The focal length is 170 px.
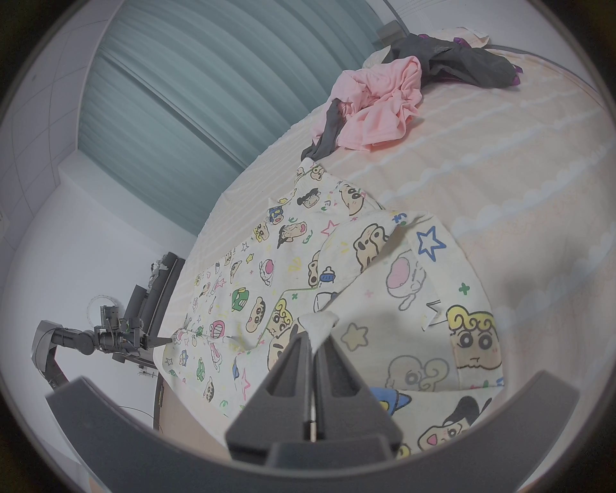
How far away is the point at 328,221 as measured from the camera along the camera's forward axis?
0.710 ft

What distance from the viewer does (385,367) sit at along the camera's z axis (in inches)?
3.87

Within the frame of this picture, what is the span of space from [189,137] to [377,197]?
1909mm

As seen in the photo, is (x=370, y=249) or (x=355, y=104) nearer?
(x=370, y=249)

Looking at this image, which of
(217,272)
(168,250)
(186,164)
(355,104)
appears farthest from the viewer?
(168,250)

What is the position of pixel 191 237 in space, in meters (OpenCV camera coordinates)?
(-1.844, -0.145, 2.313)

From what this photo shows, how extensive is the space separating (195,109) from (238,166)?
69.4 cm

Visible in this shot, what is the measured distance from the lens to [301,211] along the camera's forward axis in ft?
0.89

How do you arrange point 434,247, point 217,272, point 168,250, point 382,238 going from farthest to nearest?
point 168,250
point 217,272
point 382,238
point 434,247

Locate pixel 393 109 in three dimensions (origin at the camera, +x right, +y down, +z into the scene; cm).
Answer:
(13.9, -22.0, 20.1)

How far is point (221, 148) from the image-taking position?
4.452 ft

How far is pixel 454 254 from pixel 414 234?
0.04m

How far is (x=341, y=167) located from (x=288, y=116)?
1310 millimetres

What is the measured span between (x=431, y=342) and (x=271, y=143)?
1.66 metres

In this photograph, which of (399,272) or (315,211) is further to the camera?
(315,211)

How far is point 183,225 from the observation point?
2.16m

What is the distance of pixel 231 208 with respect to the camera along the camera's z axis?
0.71 m

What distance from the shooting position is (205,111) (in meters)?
1.07

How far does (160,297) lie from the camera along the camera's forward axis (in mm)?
1626

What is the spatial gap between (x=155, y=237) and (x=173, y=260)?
1.430 feet

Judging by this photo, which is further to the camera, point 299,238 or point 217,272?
point 217,272

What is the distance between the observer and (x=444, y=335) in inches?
3.32

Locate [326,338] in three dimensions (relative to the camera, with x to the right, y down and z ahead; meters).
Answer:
(0.009, 0.044, 0.075)
